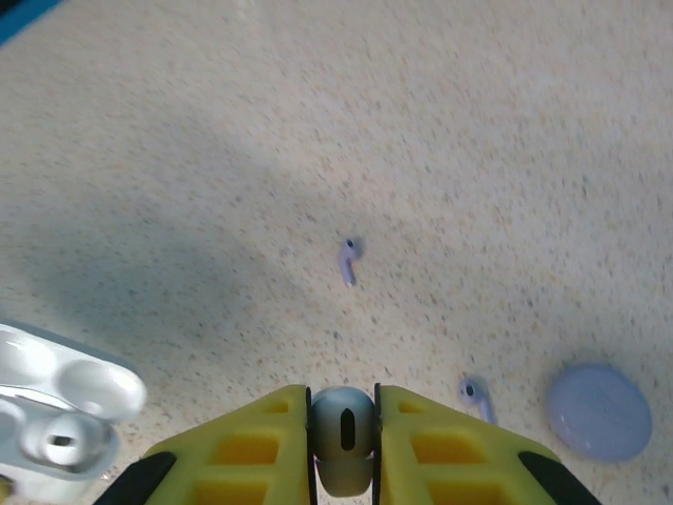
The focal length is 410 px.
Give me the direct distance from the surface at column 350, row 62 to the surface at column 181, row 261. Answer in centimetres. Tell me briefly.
23.3 centimetres or so.
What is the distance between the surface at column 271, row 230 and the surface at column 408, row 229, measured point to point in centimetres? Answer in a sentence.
They're about 10.0 centimetres apart.
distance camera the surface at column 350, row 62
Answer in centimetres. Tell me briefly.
Roughly 37.6 centimetres from the viewpoint.
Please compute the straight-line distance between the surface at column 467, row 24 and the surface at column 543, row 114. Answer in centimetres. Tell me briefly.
roughly 12.5 centimetres
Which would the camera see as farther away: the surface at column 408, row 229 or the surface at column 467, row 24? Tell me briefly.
The surface at column 467, row 24, by depth.
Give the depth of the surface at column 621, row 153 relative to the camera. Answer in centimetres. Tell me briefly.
29.5 centimetres.
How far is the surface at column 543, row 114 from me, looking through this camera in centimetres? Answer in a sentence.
I'd say 32.0 centimetres.
